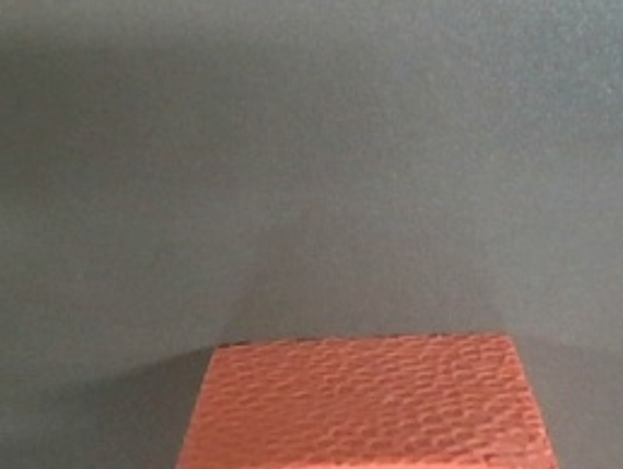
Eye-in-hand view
**If you measured from the camera, would the point at 517,334 or the point at 303,446 be closer? Reply in plain English.**
The point at 303,446 is nearer the lens.

**Please report the distance between the lens and the point at 307,66. Reply in plain English.**
Maybe 18.1 cm.

**the point at 208,201 further from lens than the point at 418,436
True or false?**
true

**Would the point at 266,10 be more than 10 cm from the camera in this shot? True or false?**
true

**The point at 303,446 from the point at 208,201, distance? Reply in plain English.**
About 6.4 cm apart.

